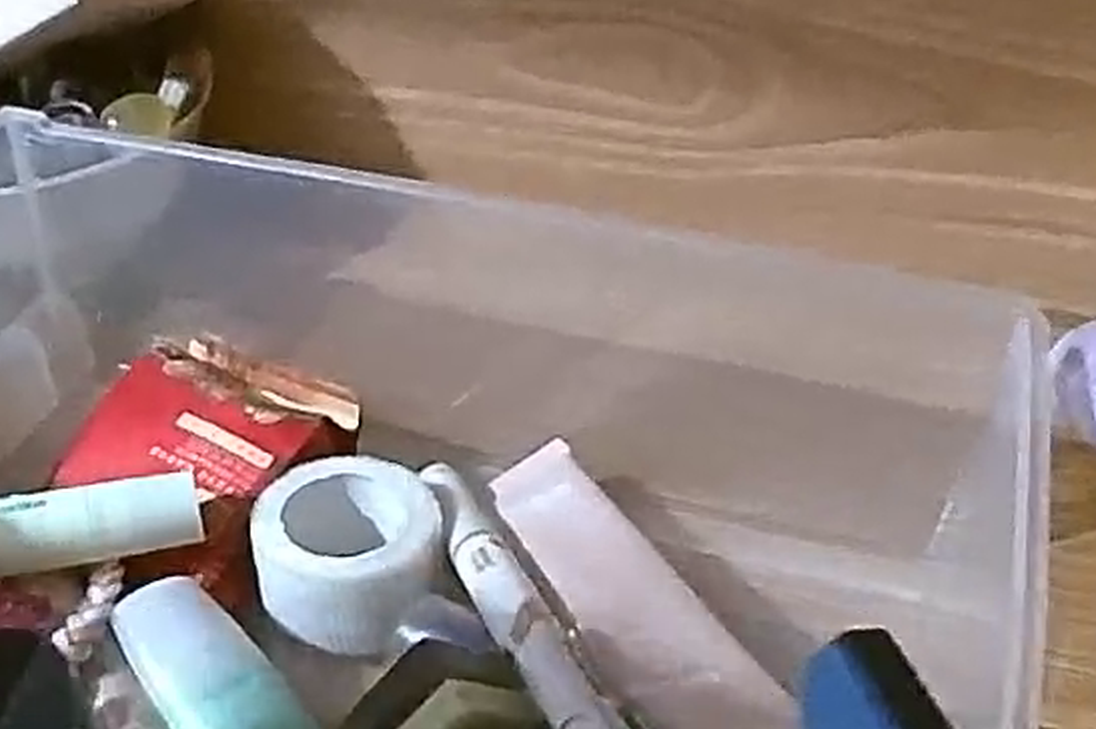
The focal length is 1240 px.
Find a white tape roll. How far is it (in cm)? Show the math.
Pixel: (347, 533)
Edges: (346, 457), (346, 655)
Apparent size = 655 - 457 = 198 px
Actual size ≈ 4.3 cm
Depth = focal length * actual size / apparent size = 1240 * 4.3 / 198 = 26.9 cm
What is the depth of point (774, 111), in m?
0.347
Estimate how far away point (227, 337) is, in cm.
31.9
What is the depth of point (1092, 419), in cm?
22.7
